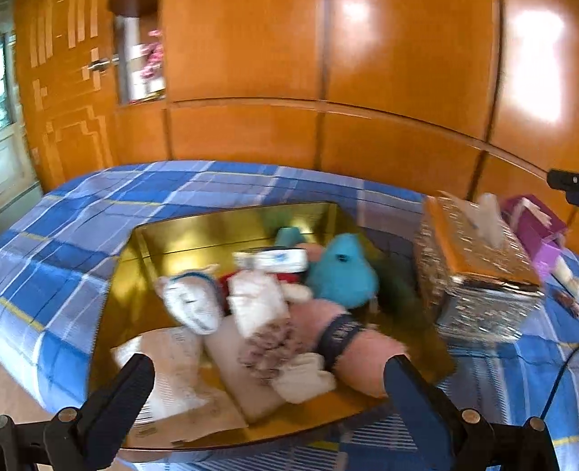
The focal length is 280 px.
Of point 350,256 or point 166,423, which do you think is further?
point 350,256

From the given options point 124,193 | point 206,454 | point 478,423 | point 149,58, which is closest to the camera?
point 478,423

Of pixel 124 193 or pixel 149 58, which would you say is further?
pixel 149 58

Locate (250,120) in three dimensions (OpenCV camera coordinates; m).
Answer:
(-0.086, -0.268, 0.598)

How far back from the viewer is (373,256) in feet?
0.962

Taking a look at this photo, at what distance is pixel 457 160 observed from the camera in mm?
534

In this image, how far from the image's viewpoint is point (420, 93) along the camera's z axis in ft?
1.585

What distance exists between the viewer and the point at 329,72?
50.5 centimetres

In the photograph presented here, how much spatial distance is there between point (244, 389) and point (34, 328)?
28.5cm

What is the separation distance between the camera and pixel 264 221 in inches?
14.64

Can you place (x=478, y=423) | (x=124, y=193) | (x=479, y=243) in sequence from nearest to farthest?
(x=478, y=423) → (x=479, y=243) → (x=124, y=193)

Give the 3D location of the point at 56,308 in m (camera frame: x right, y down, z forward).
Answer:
(-0.295, 0.081, 0.249)

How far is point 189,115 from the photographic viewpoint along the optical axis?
2.009ft

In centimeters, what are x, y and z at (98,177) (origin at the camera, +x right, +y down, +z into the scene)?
(-51.5, -17.9, 61.8)

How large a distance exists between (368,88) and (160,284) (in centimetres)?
52.9

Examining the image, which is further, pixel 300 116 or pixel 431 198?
pixel 300 116

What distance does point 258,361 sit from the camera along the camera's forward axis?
0.175 m

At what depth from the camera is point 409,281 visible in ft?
1.060

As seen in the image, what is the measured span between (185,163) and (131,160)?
230 millimetres

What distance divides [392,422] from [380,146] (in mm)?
536

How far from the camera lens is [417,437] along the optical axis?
65 millimetres

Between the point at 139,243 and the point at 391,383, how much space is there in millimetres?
334

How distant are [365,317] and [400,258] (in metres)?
0.127
